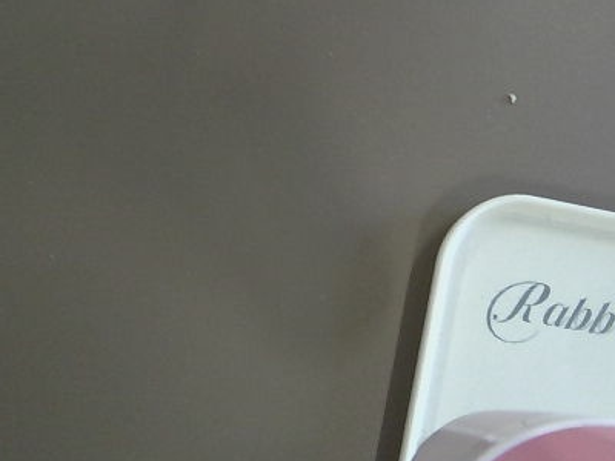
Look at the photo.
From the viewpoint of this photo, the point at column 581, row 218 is 12 in away.
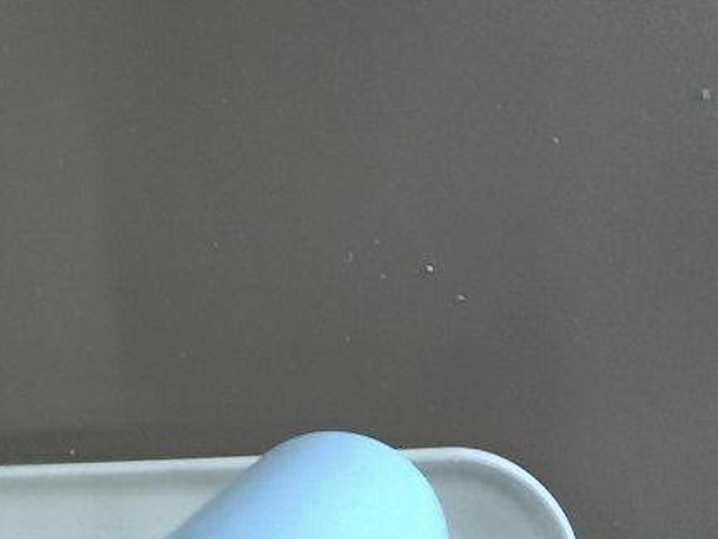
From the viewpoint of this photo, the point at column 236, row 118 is 10 in away.
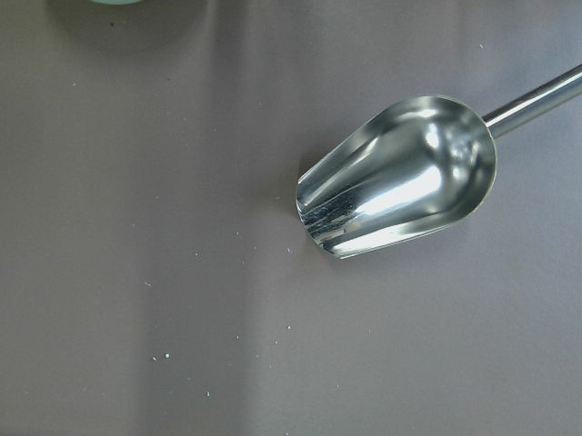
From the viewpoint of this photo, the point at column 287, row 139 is 13 in away.
